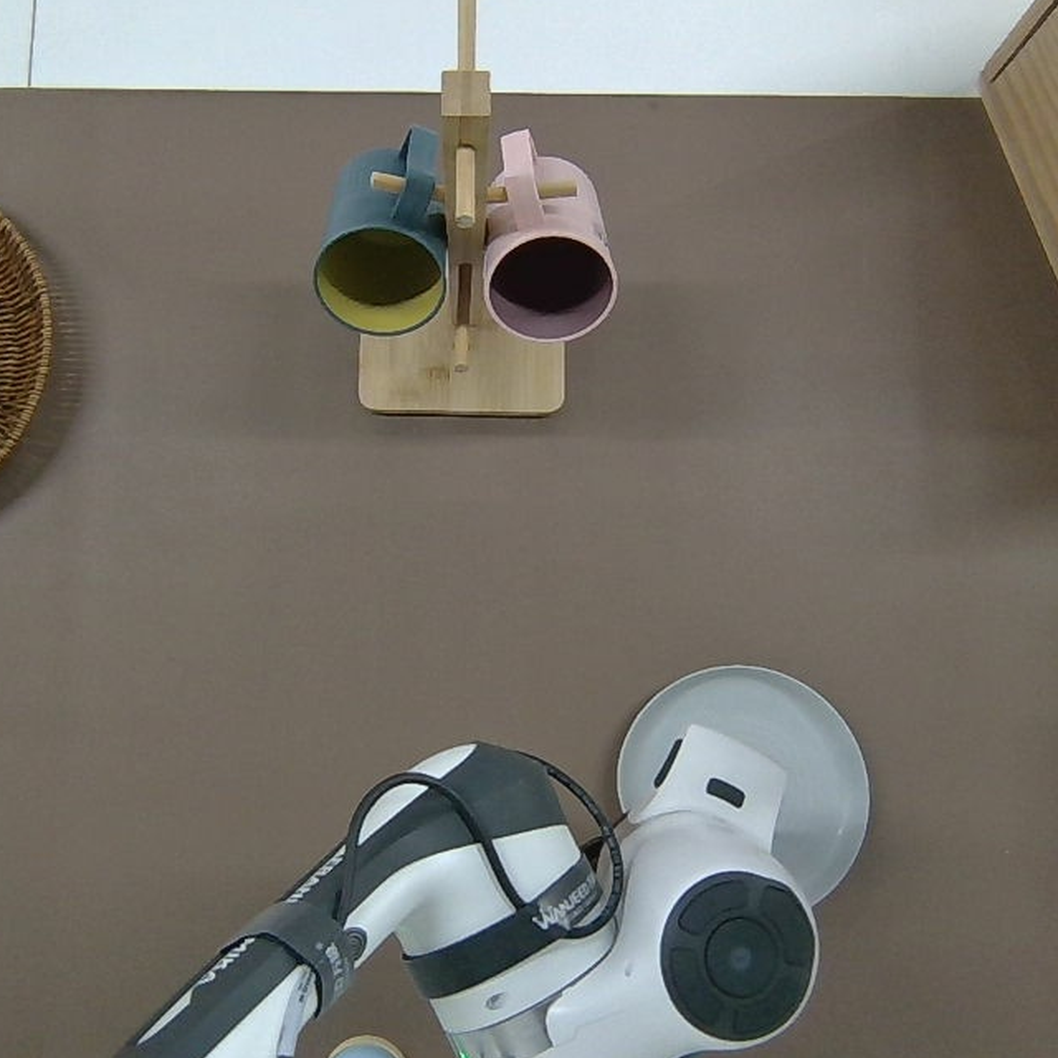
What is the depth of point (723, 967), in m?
0.479
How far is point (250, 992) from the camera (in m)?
0.438
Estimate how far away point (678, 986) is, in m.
0.476
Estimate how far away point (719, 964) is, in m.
0.479
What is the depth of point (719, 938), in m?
0.482
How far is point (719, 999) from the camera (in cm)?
47.6
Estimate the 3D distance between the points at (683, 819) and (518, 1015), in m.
0.145
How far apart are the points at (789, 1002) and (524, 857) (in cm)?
12.7
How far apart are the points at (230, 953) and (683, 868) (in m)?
0.198
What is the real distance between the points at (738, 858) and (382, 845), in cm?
15.6
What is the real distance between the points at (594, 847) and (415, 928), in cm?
27.5
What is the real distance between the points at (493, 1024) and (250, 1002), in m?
0.124
